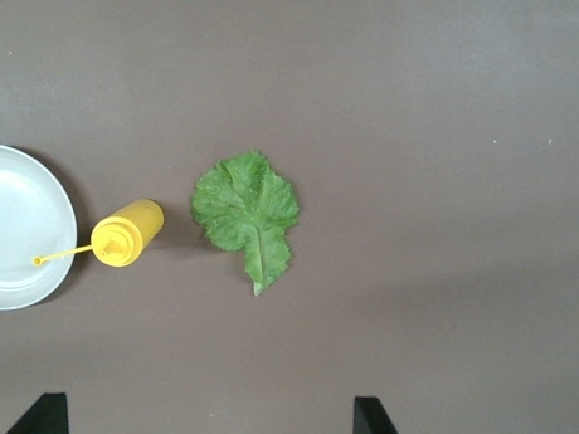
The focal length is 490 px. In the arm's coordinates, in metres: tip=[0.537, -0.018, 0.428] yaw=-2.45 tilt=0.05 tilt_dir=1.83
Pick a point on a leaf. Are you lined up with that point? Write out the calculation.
Leaf: pixel (246, 206)
Spot straight below the gripper: (241, 227)
Gap right in the image ≈ 0.006 m
Gap up in the image ≈ 0.023 m
Image right, in the arm's axes = (cos(yaw), sin(yaw)) = (cos(-2.45), sin(-2.45)) = (-0.770, -0.638)
Image up, in the arm's axes = (-sin(yaw), cos(yaw)) = (0.638, -0.770)
Move = gap right × image right + gap up × image up = 0.006 × (-0.770, -0.638) + 0.023 × (0.638, -0.770) = (0.010, -0.022) m
New position = tip + move = (0.537, -0.018) + (0.010, -0.022) = (0.547, -0.040) m
Distance to move = √(0.010² + (-0.022)²) = 0.024 m
Lined up (within 0.02 m)? 0.024 ≥ 0.02, so no
